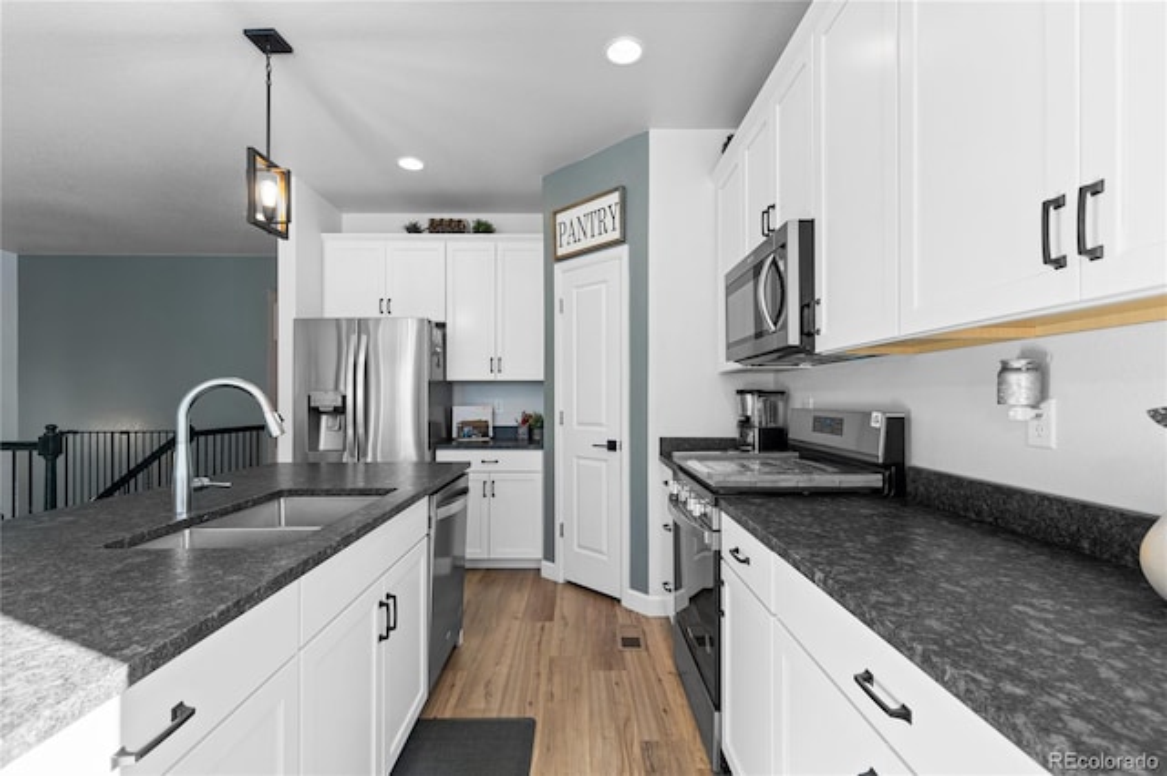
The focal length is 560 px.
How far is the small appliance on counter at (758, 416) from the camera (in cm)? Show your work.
Edge pixels: (759, 388), (759, 452)
Actual span: about 31.7 cm
Apparent span = 452 - 388 = 64 px
Distance from the camera = focal length * actual span / apparent span = 560 * 31.7 / 64 = 277.4 cm
